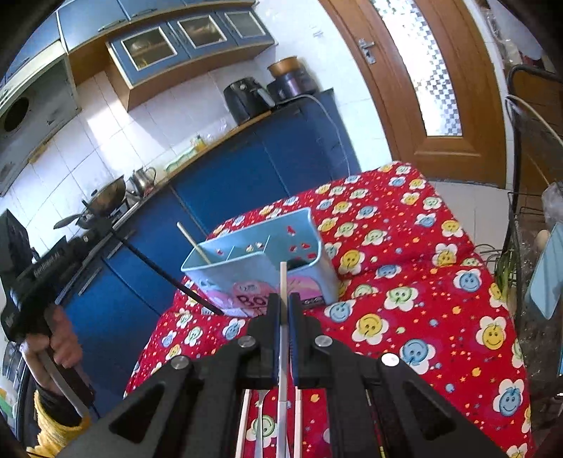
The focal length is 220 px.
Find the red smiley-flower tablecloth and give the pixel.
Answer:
(404, 253)

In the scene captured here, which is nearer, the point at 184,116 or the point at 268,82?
the point at 184,116

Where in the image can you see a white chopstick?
(282, 338)

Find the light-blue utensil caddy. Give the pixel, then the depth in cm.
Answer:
(266,267), 23.3 cm

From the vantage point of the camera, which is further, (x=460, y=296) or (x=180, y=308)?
(x=180, y=308)

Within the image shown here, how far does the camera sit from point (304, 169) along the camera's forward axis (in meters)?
1.202

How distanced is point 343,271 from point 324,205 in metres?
0.185

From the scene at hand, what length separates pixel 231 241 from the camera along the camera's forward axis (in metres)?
0.308

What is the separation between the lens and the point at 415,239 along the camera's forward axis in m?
0.261

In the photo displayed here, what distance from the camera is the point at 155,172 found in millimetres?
1037

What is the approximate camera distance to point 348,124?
55.68 inches

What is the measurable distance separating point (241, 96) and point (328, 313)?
1.255 m

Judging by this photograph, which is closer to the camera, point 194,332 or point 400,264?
point 400,264

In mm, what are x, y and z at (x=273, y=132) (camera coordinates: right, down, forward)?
(-39, -496, 1033)

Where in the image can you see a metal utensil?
(259,423)

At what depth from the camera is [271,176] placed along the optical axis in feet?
3.459

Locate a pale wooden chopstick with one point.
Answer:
(193,243)

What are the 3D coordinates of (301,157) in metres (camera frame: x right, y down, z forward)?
(0.110, -0.404, 1.178)

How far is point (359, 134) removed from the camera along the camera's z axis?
141.9cm

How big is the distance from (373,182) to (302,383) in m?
0.447

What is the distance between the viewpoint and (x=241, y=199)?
0.954m

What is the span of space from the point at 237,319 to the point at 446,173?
4.979 feet
